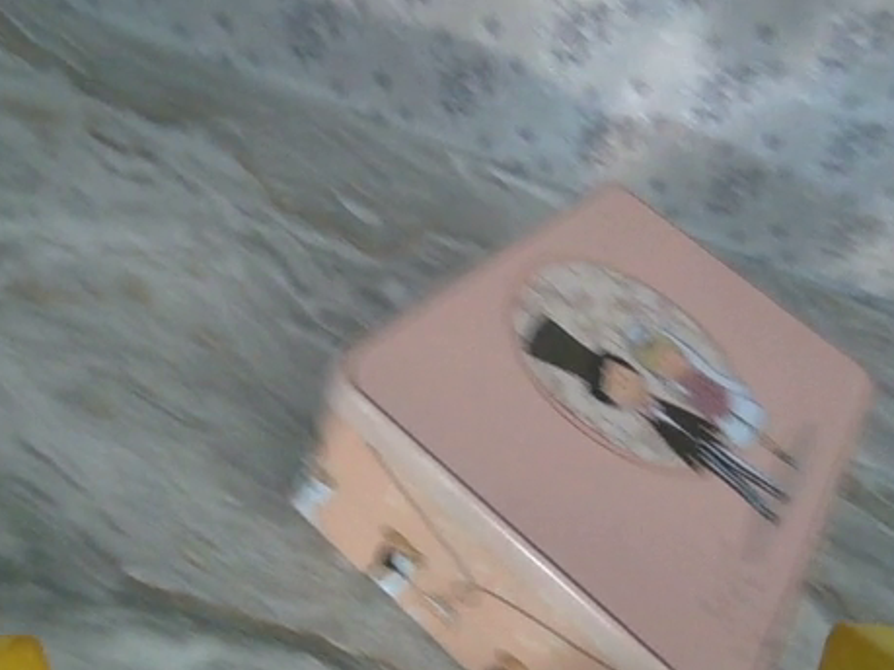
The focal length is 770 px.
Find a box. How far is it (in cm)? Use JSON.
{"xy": [585, 458], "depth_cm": 28.0}
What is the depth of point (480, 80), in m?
0.550
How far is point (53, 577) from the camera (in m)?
0.272
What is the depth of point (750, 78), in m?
0.540
